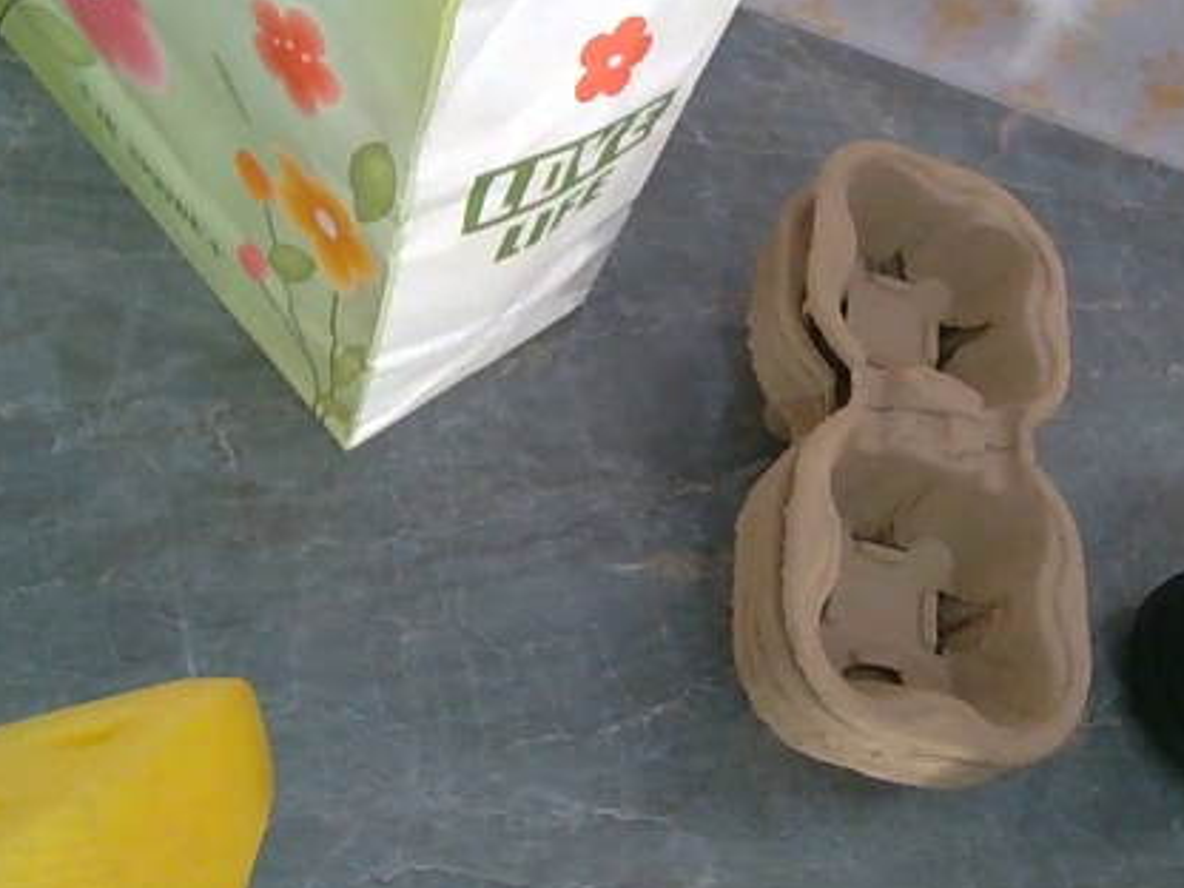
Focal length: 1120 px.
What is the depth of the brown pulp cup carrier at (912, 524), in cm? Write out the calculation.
Real size: about 21.4 cm
Endpoints: (912, 152), (912, 784)
Apparent size = 784 - 152 = 632 px
Distance = focal length * real size / apparent size = 1120 * 21.4 / 632 = 37.9 cm
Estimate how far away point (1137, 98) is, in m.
0.656
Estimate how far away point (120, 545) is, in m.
0.327
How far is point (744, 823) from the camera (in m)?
0.355
